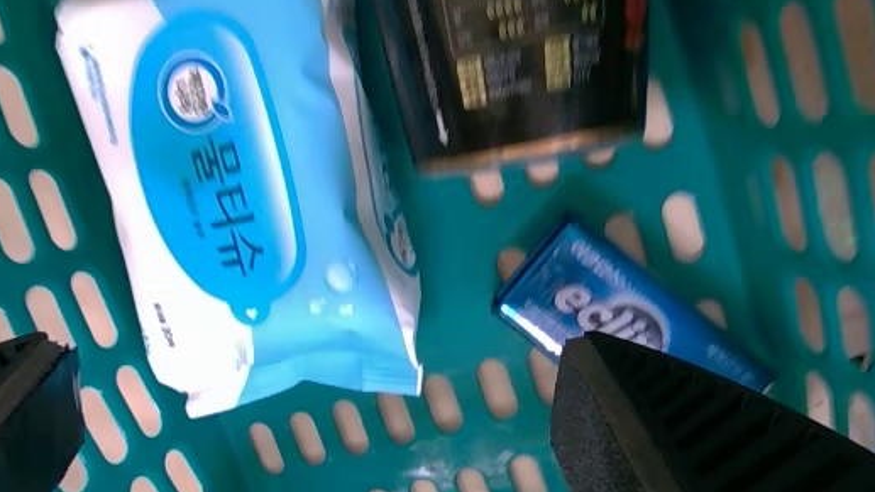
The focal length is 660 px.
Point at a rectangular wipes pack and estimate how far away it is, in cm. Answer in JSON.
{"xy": [205, 38], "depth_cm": 17.2}
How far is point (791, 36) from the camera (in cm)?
14.6
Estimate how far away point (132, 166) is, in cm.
18.5
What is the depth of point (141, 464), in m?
0.215
